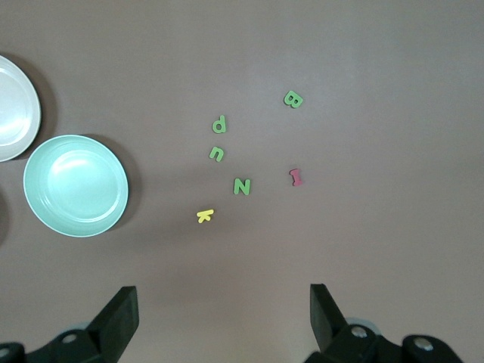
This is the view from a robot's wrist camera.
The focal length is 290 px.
from the fingertips, is the green letter at column 239, row 187 under 300mm away
no
